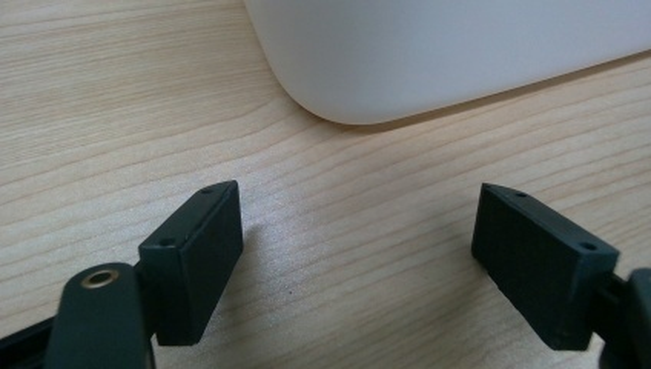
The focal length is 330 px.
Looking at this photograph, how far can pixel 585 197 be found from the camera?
11.8 cm

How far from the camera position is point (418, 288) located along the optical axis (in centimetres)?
10.3

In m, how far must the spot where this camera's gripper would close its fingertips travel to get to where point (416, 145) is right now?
0.037

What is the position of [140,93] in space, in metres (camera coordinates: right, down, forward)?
(-0.078, -0.039, 0.140)

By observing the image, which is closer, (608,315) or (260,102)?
(608,315)

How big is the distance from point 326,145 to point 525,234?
0.075 metres

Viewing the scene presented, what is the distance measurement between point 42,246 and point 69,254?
1.0cm

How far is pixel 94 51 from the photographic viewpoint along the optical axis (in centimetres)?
15.1

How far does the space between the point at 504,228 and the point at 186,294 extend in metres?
0.072

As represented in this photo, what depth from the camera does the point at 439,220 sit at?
11.4cm

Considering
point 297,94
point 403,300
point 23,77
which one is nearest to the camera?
point 403,300

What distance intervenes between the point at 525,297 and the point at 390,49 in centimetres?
7.4

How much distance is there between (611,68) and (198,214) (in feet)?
0.595

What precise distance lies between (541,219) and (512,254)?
11mm

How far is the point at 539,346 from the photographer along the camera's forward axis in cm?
9.5

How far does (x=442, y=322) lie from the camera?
99 millimetres

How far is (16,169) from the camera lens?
12.1 cm

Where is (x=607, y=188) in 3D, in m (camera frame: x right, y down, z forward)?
(0.101, 0.001, 0.119)

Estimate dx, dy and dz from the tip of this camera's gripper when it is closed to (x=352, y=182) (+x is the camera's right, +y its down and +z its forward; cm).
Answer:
(0.0, -0.8, 0.7)

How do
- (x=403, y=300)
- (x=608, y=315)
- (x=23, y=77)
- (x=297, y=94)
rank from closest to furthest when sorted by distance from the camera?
(x=608, y=315)
(x=403, y=300)
(x=297, y=94)
(x=23, y=77)

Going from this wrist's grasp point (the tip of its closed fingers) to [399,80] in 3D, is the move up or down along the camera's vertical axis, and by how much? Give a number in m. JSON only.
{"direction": "up", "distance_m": 0.042}

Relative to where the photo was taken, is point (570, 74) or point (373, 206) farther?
point (570, 74)

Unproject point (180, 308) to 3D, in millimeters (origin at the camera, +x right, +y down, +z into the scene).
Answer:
(-28, 24, 64)

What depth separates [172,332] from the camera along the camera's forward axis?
64 mm

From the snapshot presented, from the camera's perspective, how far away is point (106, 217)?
11.2 centimetres

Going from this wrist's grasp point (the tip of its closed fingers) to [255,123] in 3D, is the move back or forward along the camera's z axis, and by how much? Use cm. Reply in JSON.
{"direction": "forward", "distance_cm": 1.9}

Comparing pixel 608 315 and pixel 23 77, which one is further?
pixel 23 77
